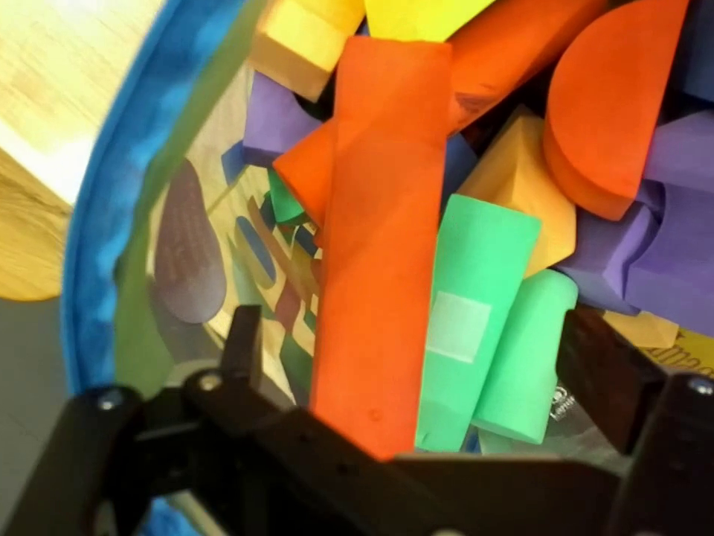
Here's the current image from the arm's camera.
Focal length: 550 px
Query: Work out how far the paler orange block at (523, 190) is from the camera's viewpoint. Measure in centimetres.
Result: 22.8 cm, roughly.
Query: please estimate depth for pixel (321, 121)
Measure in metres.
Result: 0.262 m from the camera.
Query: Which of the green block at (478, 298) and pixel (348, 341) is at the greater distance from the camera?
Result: It's the green block at (478, 298).
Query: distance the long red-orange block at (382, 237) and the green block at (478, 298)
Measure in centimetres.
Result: Just about 5.8 cm.
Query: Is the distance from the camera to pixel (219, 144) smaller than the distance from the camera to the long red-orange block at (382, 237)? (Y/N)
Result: N
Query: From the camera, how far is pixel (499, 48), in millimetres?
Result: Close to 230 mm.
